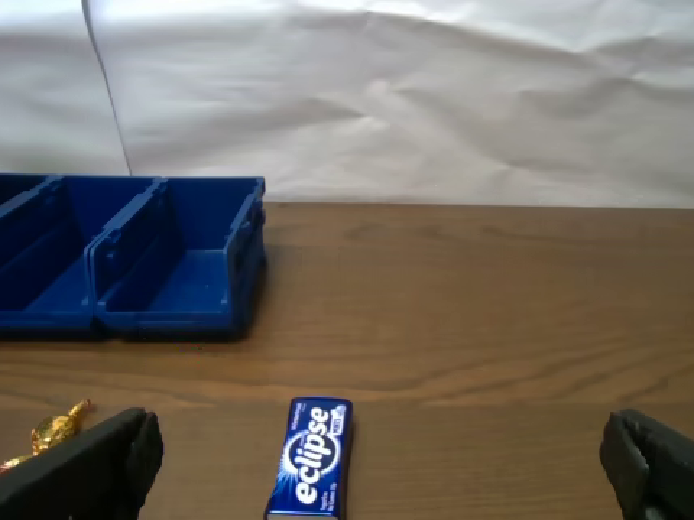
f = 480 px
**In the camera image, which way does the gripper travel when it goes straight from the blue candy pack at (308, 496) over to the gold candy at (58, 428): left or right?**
left

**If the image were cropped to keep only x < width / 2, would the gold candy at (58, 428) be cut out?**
no

